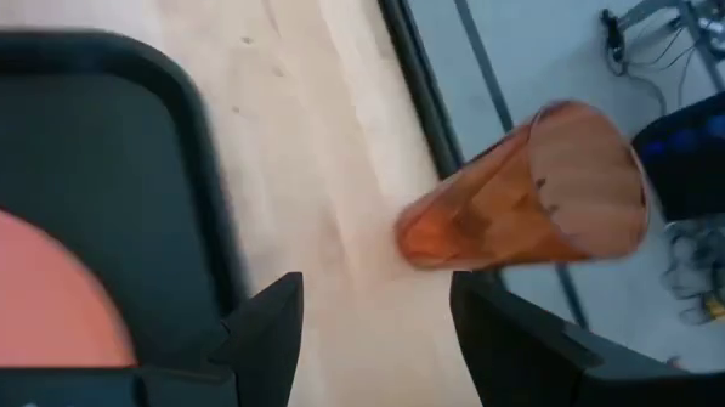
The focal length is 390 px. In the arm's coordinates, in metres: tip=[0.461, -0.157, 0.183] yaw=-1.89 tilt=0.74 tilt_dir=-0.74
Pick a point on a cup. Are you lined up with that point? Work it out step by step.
Cup: at (519, 192)
Where the gripper would land if lowered vertically: (263, 318)
Error right in the image ~ 0.110 m
Error up in the image ~ 0.060 m
Image right, in the arm's axes = (cos(yaw), sin(yaw)) = (cos(-1.89), sin(-1.89)) = (-0.314, -0.949)
Image up, in the arm's axes = (-sin(yaw), cos(yaw)) = (0.949, -0.314)
Move = error right * image right + error up * image up = 0.110 * (-0.314, -0.949) + 0.060 * (0.949, -0.314) = (0.022, -0.123) m
Goal = tip + move = (0.461, -0.157) + (0.022, -0.123) = (0.483, -0.280) m
Length of the move = sqrt(0.022**2 + (-0.123)**2) = 0.125 m
Lined up (within 0.02 m)? 0.125 >= 0.02, so no
